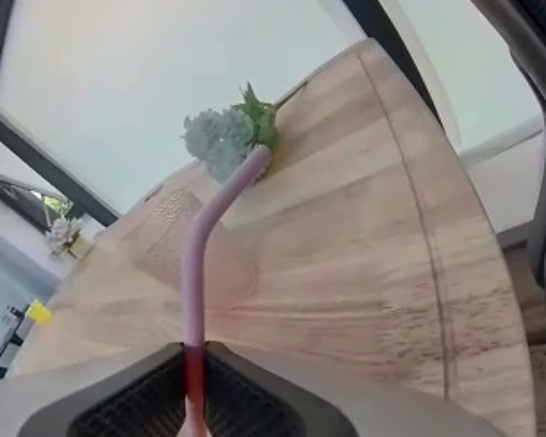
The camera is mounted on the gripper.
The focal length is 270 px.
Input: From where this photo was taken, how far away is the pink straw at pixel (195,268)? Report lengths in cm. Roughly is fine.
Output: 10
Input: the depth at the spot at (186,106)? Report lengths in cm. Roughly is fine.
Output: 96
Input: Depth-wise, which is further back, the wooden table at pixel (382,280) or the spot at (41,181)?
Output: spot at (41,181)
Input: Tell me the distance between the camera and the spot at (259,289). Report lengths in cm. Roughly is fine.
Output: 23
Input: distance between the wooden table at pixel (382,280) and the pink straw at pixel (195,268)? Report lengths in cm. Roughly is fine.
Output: 12
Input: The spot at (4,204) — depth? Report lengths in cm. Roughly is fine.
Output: 155
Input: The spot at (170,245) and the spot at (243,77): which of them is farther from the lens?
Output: spot at (243,77)
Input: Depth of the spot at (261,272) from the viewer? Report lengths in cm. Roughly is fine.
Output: 24
